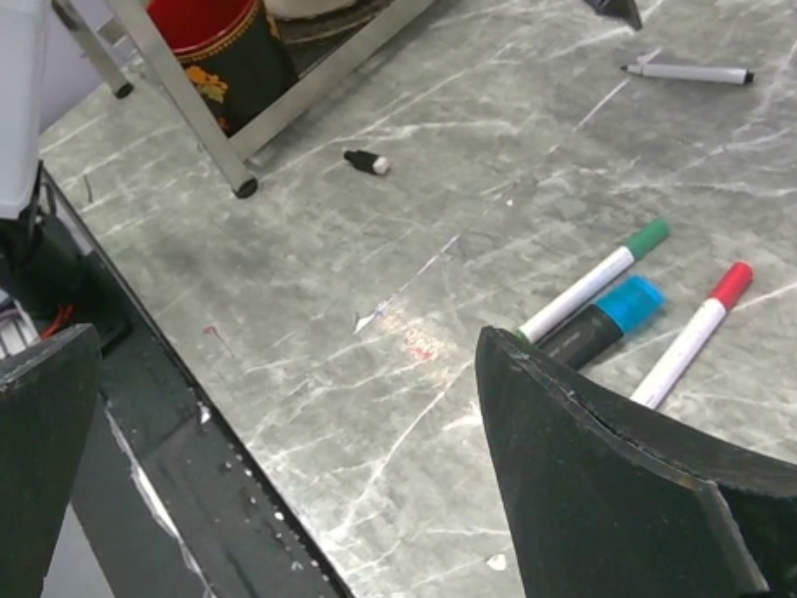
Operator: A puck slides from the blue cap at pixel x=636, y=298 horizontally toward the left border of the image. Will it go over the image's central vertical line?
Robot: yes
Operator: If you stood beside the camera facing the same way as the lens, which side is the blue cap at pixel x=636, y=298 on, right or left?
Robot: right
